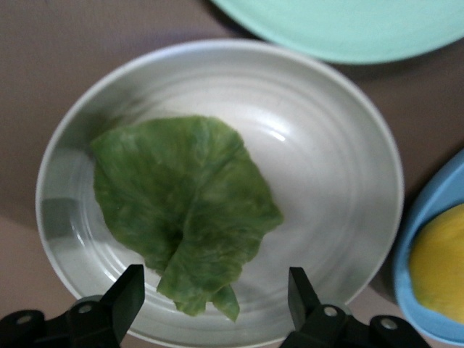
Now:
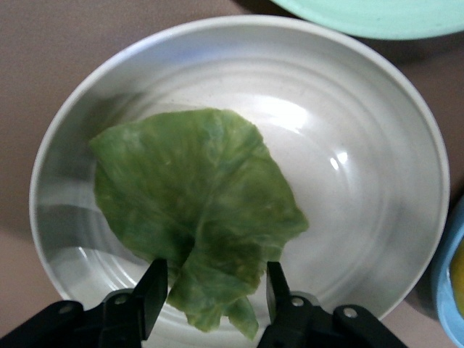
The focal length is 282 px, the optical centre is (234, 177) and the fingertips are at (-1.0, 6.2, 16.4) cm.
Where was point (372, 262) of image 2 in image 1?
[341, 252]
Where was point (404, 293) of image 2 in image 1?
[368, 278]
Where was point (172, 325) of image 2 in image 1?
[162, 309]
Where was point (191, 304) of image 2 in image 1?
[179, 293]
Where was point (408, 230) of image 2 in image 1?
[371, 225]
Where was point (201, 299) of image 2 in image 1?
[189, 288]
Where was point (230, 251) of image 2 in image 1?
[215, 243]
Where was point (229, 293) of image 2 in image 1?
[214, 281]
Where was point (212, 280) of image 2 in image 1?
[198, 270]
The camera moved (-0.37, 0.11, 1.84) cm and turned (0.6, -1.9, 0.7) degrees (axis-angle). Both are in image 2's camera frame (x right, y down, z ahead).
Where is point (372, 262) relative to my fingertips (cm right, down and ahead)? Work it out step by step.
Match in image 1: (341, 252)
Lens distortion: small
With the camera's turn undone = (341, 252) rotated by (-0.6, 1.9, -0.7) degrees = (353, 255)
Shift in x = 353 − 372 = -19 px
Pixels from centre = 353 − 234 = 119 px
Depth = (focal length × move right − pixels from centre × move ahead) / shift = (282 × (-0.37) − 119 × 1.84) / (-19) = (-104.34 − 218.96) / (-19) = -323.3 / (-19) = 17.0 cm
Right of the camera = (x − centre x) × depth / focal length = (372 − 234) × 17.0 / 282 = 8.3 cm
Down from the camera = (y − centre y) × depth / focal length = (262 − 177) × 17.0 / 282 = 5.1 cm
Offset = (right, down, depth) − fingertips = (8.3, 5.1, 17.0) − (-1.0, 6.2, 16.4) = (9.3, -1.1, 0.6) cm
Between the fingers? no
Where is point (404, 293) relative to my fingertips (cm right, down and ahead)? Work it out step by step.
Match in image 1: (368, 278)
Lens distortion: small
With the camera's turn undone = (368, 278) rotated by (-0.6, 1.9, -0.7) degrees = (381, 281)
Shift in x = 381 − 404 = -23 px
Pixels from centre = 381 − 234 = 147 px
Depth = (focal length × move right − pixels from centre × move ahead) / shift = (282 × (-0.37) − 147 × 1.84) / (-23) = (-104.34 − 270.48) / (-23) = -374.82 / (-23) = 16.3 cm
Right of the camera ≈ 10.0 cm
Down from the camera ≈ 6.8 cm
Offset = (right, down, depth) − fingertips = (10.0, 6.8, 16.3) − (-1.0, 6.2, 16.4) = (11.0, 0.6, -0.1) cm
Between the fingers? no
